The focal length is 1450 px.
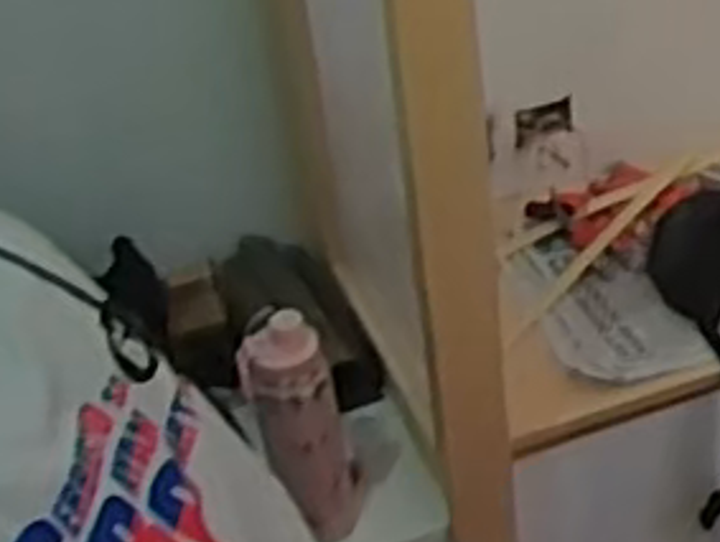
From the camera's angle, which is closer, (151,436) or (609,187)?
(151,436)

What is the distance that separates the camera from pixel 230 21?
5.577ft

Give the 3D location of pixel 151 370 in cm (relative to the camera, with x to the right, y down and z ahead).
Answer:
(-13.6, 6.5, 96.6)

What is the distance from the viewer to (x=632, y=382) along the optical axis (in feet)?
5.167

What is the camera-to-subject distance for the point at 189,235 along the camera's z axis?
68.48 inches

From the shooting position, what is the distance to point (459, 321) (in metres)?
1.319

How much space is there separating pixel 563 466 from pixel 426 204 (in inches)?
17.02

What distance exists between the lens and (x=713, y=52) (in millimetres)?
2101

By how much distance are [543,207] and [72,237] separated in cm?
59.3

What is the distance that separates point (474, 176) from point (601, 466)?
45.9 centimetres

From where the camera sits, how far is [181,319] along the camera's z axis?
5.004ft

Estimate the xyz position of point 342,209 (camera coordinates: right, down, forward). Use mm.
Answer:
(-20, -71, 1706)

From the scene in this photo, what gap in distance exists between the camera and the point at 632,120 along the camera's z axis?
2068mm

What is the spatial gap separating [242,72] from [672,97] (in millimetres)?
694

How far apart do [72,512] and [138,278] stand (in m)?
0.685

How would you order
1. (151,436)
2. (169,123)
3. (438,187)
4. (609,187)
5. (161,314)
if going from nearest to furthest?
1. (151,436)
2. (438,187)
3. (161,314)
4. (169,123)
5. (609,187)

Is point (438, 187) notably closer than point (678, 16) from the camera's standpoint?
Yes

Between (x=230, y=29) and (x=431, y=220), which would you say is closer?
(x=431, y=220)

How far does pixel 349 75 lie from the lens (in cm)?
161.7

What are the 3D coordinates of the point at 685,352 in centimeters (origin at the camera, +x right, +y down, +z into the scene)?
(36.4, 9.1, 159.6)

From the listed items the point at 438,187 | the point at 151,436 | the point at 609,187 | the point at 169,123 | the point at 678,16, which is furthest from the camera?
the point at 678,16

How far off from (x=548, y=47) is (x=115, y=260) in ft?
2.268

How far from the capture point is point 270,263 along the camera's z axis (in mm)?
1606
